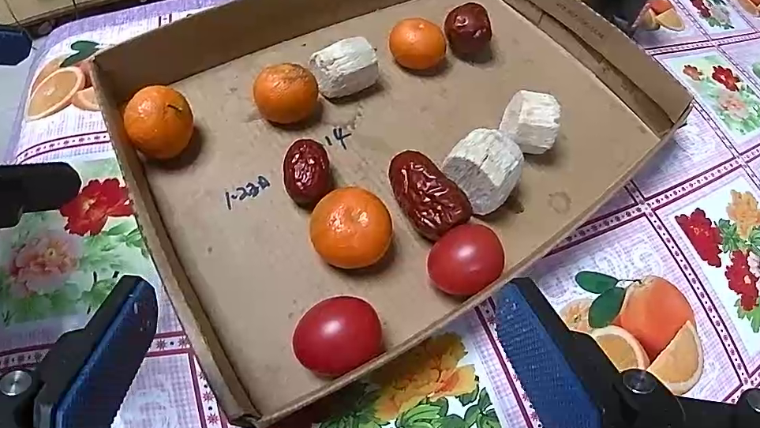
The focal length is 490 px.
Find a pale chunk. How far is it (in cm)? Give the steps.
Location: (484, 163)
Edges: (458, 142), (510, 194)
Apparent size = √((510 − 458)² + (194 − 142)²) = 74 px
Actual size ≈ 3.4 cm
Depth = focal length × actual size ÷ apparent size = 490 × 3.4 ÷ 74 = 22.5 cm
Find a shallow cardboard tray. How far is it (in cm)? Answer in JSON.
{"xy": [233, 256], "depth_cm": 20.8}
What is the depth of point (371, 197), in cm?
19.9
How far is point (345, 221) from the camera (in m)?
0.192
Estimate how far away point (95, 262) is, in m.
0.201
